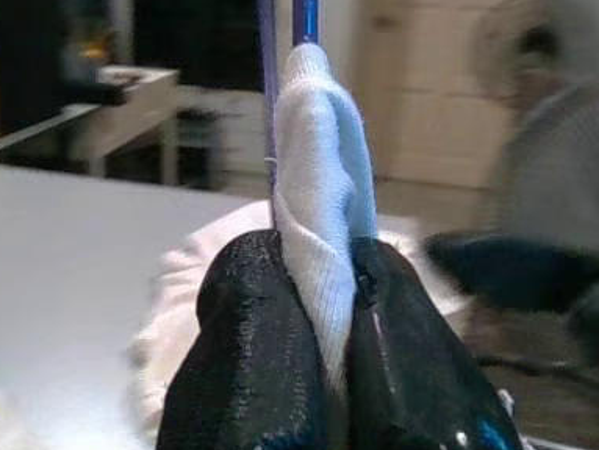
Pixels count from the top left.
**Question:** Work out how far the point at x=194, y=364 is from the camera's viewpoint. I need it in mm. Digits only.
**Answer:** 67

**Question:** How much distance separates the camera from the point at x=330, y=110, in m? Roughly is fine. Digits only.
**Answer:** 0.09

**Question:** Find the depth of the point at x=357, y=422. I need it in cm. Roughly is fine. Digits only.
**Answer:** 6

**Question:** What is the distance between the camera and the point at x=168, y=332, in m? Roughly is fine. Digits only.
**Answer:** 0.55

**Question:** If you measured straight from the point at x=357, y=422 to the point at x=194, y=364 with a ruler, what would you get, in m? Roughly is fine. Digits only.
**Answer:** 0.02

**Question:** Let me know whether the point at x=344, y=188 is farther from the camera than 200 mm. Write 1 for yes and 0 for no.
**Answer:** 0

